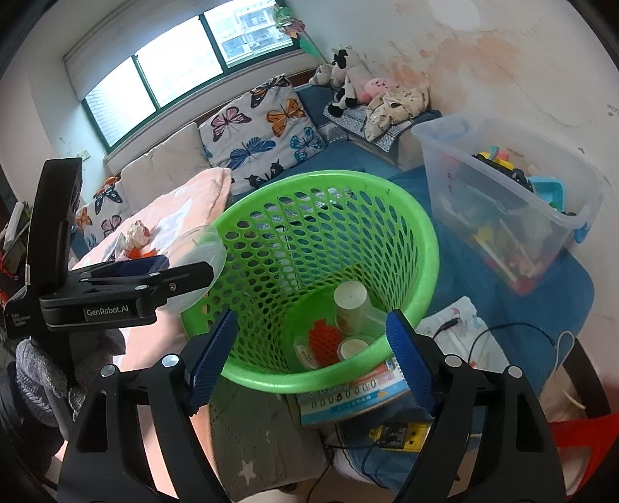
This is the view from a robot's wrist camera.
Q: How far into the scene is the point at [414, 421], counting from the camera? No need to be exact. Reply in plain English.
A: Somewhere near 0.30m.
Q: How far back from the basket at [425, 240] is the butterfly cushion at [267, 131] along the optical axis? No need to be exact. Reply in plain English.
A: Approximately 0.88m.
Q: From this vantage point, how far off is the booklet at [348, 398]? No need to be exact. Reply in plain English.
A: Its depth is about 0.33m.
